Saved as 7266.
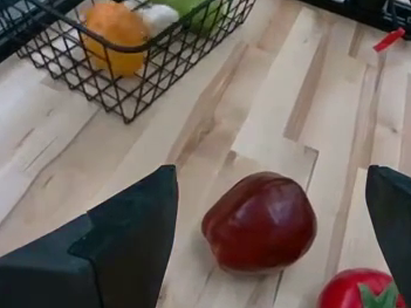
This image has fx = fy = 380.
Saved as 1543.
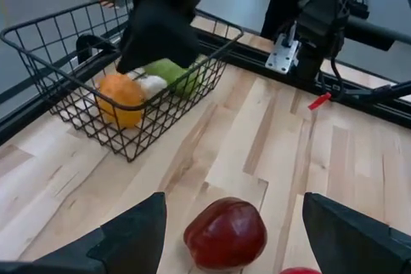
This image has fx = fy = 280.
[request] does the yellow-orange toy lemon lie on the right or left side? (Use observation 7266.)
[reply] left
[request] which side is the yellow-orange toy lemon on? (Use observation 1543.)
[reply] left
